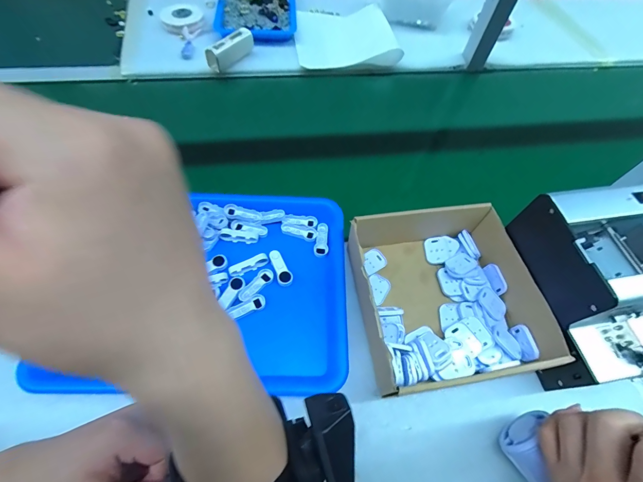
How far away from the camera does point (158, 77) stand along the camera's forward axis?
2.016 ft

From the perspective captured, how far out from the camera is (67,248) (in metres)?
0.084

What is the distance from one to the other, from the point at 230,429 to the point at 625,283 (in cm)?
33.9

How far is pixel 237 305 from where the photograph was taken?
1.228ft

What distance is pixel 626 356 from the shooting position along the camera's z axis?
11.95 inches

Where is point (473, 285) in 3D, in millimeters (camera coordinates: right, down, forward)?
(194, 57, 395)

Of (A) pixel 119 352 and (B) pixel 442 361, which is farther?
(B) pixel 442 361

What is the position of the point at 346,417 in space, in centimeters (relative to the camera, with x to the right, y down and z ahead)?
(1.5, 10.9, 19.1)

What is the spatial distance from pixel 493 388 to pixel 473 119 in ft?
2.133

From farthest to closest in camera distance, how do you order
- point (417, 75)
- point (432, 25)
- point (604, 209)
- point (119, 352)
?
point (432, 25) → point (417, 75) → point (604, 209) → point (119, 352)

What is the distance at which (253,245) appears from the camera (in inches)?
16.84

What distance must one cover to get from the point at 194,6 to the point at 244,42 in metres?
0.237

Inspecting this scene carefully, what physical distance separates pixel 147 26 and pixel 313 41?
37.6cm

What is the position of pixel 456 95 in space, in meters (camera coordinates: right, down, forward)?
(0.312, -0.334, 0.713)

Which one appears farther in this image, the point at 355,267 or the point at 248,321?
the point at 355,267

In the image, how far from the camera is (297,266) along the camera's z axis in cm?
41.3

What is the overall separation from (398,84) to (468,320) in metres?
0.501

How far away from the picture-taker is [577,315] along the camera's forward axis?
301 mm

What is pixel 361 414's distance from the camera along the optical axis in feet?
1.083

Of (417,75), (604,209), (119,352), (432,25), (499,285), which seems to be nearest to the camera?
(119,352)

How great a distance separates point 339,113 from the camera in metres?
0.644

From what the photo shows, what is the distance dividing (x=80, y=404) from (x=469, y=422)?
42.5 cm

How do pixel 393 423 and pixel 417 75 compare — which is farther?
pixel 417 75
